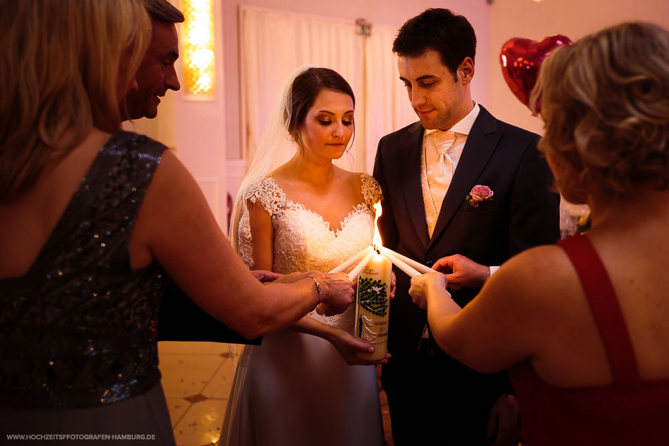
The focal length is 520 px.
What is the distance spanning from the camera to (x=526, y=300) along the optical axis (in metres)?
1.13

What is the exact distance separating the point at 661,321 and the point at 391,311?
161cm

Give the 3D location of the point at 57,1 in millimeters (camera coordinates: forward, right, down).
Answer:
(1119, -597, -477)

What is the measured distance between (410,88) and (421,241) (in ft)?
2.62

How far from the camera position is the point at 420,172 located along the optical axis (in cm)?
258

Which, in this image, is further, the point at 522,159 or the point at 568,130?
the point at 522,159

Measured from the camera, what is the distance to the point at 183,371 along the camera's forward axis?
16.1ft

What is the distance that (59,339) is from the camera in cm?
117

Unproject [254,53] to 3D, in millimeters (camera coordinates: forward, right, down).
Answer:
(7973, -1226, -2595)

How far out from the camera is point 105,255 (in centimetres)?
116

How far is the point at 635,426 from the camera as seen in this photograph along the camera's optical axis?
1.13 m

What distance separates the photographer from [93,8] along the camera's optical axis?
3.73ft

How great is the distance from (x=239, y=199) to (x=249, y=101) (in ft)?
19.0

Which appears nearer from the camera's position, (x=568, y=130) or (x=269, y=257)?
(x=568, y=130)

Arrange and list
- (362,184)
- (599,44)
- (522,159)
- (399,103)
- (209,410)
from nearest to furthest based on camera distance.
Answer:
(599,44) → (522,159) → (362,184) → (209,410) → (399,103)

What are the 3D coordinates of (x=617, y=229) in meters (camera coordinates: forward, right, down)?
(1.13, 0.62, 0.01)

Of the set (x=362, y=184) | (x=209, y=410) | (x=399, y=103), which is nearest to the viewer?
(x=362, y=184)

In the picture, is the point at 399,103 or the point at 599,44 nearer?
the point at 599,44

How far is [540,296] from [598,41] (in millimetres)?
559

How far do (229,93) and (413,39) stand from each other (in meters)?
5.96

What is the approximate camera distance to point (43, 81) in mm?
1116

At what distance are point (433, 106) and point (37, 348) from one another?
199 cm

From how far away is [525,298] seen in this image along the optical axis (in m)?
1.13
